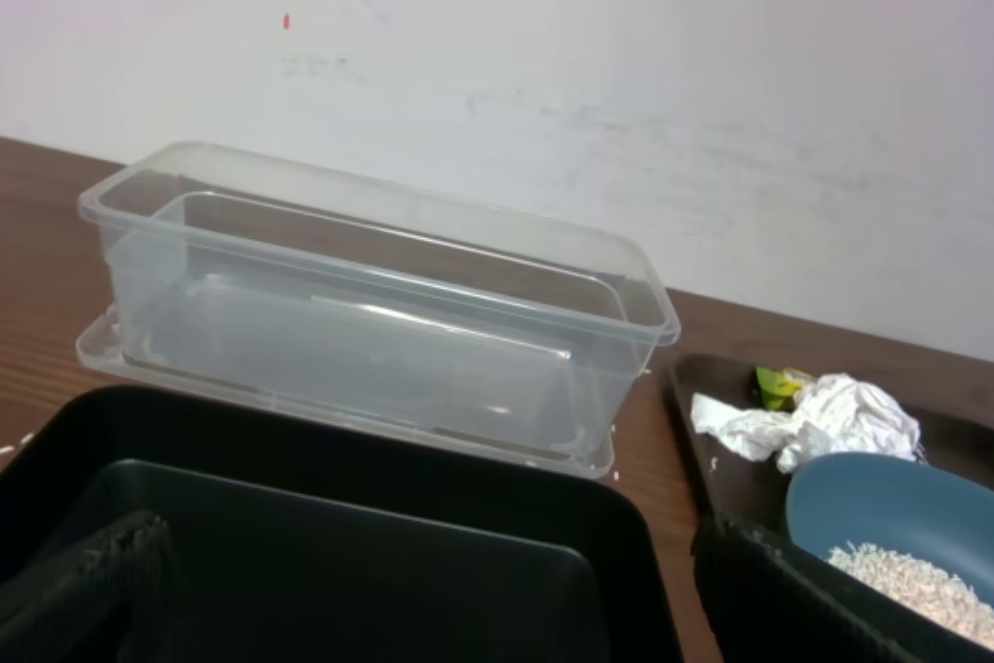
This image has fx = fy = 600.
Tapping the brown serving tray at x=742, y=488 on its right edge sends it which way, toward the centre or away from the centre of the image?
Toward the centre
Would pulling the rice at x=934, y=592 to the left bring it closer to the centre of the photo?
Yes
Which gripper side, left or right, should face away from the rice at x=934, y=592 for a sideways push, as the camera sees it?
Left
